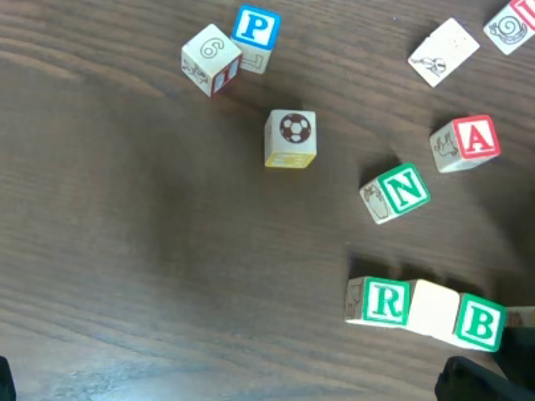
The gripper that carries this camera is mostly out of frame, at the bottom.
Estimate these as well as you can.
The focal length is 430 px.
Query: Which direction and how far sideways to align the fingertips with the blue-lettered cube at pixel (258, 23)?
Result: 1.0 inches right.
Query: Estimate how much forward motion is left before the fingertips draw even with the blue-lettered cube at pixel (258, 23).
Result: ~10.2 inches.
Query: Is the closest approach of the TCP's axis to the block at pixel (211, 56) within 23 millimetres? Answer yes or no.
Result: No.
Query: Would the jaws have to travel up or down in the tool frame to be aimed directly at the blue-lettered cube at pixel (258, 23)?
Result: Up.
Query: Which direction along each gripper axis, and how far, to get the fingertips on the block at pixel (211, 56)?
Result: 0.3 inches left, then 2.0 inches up, then 9.5 inches forward.
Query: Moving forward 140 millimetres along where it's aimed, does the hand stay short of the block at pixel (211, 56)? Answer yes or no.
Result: Yes.
